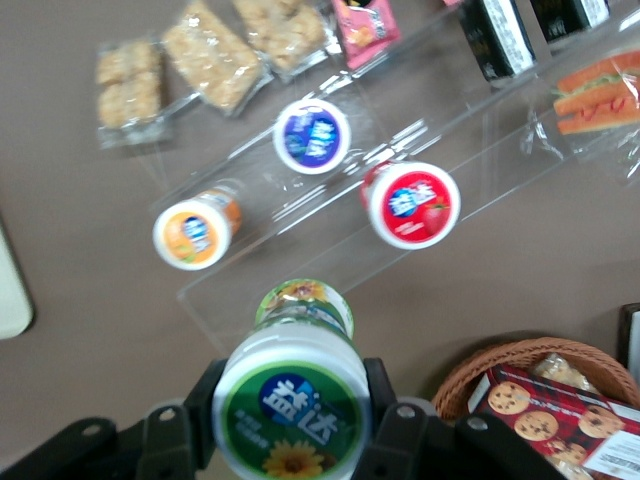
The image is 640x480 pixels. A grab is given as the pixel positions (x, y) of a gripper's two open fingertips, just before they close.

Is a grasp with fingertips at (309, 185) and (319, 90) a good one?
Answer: Yes

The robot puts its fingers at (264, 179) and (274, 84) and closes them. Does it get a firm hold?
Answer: No

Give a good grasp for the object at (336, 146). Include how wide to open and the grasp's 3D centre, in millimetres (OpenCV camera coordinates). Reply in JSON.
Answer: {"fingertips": [[272, 159], [352, 117]], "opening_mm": 73, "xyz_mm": [-10, -83, 313]}

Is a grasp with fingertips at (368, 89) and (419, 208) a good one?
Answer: No

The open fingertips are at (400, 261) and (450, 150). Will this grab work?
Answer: Yes

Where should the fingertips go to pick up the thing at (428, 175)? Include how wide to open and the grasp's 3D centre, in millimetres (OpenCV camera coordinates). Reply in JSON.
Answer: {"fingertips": [[374, 246], [436, 151]], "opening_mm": 77, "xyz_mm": [55, -28, 266]}

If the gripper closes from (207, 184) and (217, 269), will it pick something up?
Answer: Yes

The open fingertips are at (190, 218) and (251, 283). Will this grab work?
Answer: No

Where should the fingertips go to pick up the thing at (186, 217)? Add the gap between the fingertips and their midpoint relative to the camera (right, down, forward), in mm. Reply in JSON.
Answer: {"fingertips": [[172, 192], [231, 262]], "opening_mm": 76, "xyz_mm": [-104, -10, 328]}

